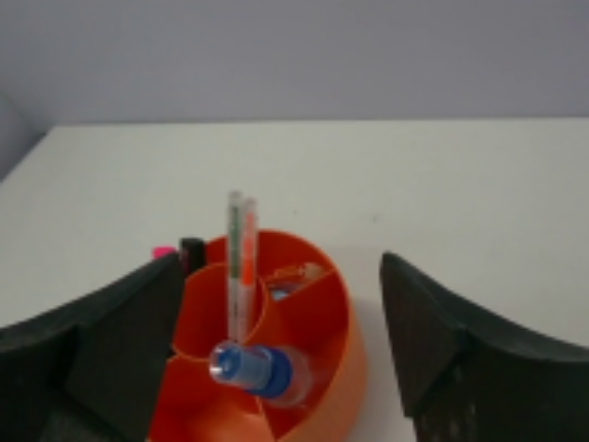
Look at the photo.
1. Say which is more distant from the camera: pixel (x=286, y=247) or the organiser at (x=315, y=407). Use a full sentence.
Comparing pixel (x=286, y=247) with the organiser at (x=315, y=407), the object at greater depth is pixel (x=286, y=247).
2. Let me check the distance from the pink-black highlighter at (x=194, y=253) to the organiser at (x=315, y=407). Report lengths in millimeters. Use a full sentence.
Taking depth into account, the pink-black highlighter at (x=194, y=253) and the organiser at (x=315, y=407) are 126 millimetres apart.
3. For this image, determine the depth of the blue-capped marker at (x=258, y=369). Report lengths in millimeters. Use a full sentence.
From the lens, the blue-capped marker at (x=258, y=369) is about 195 millimetres away.
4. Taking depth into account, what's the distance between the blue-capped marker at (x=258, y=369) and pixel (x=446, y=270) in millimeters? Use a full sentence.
The direct distance between the blue-capped marker at (x=258, y=369) and pixel (x=446, y=270) works out to 210 millimetres.
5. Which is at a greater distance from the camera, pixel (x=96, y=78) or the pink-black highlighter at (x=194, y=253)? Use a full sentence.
Of pixel (x=96, y=78) and the pink-black highlighter at (x=194, y=253), the camera is farther from pixel (x=96, y=78).
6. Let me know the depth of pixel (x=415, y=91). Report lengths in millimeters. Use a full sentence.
From the lens, pixel (x=415, y=91) is about 445 millimetres away.
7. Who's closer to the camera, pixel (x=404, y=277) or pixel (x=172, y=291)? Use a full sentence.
Measured from the camera, the closer of pixel (x=404, y=277) and pixel (x=172, y=291) is pixel (x=404, y=277).
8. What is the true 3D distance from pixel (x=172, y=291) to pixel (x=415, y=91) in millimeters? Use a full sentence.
Pixel (x=415, y=91) lies at a distance from pixel (x=172, y=291) of about 383 millimetres.
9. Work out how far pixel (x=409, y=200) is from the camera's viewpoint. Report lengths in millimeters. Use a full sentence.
The z-distance from the camera to pixel (x=409, y=200) is 404 millimetres.
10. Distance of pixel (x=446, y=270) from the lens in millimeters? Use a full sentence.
The camera depth at pixel (x=446, y=270) is 348 millimetres.
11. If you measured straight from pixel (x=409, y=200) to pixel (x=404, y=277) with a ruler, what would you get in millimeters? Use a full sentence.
The actual distance between pixel (x=409, y=200) and pixel (x=404, y=277) is close to 300 millimetres.
